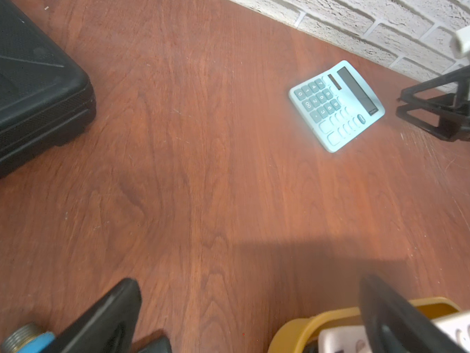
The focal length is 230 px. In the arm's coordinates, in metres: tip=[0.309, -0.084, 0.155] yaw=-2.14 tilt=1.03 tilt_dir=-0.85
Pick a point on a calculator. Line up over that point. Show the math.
Calculator: pixel (337, 106)
Where the gripper would land: (183, 287)
Offset right in the image ≈ 0.219 m
Offset up in the image ≈ 0.252 m
Image right, in the arm's axes = (cos(yaw), sin(yaw)) = (cos(-2.14), sin(-2.14)) = (-0.539, -0.842)
Image up, in the arm's axes = (-sin(yaw), cos(yaw)) = (0.842, -0.539)
Move = offset right × image right + offset up × image up = 0.219 × (-0.539, -0.842) + 0.252 × (0.842, -0.539) = (0.094, -0.320) m
Goal = tip + move = (0.309, -0.084) + (0.094, -0.320) = (0.403, -0.404) m
Distance to move = √(0.094² + (-0.320)²) = 0.334 m
Lined up before the move (within 0.02 m)? 0.334 ≥ 0.02, so no
